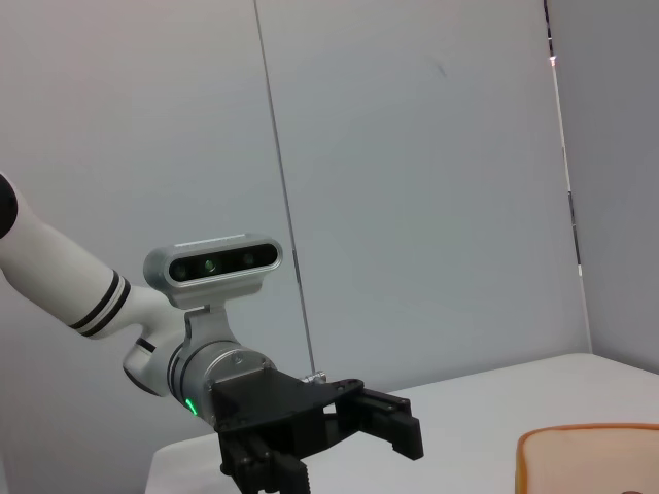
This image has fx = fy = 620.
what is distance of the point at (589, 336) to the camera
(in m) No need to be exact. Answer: approximately 0.94 m
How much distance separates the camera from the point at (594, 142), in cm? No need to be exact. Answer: approximately 84 cm
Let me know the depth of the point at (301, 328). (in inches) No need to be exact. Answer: approximately 34 in
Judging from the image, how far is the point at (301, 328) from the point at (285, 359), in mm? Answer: approximately 47 mm
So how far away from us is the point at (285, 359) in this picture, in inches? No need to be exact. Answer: approximately 34 in
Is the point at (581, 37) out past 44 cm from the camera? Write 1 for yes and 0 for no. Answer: 1
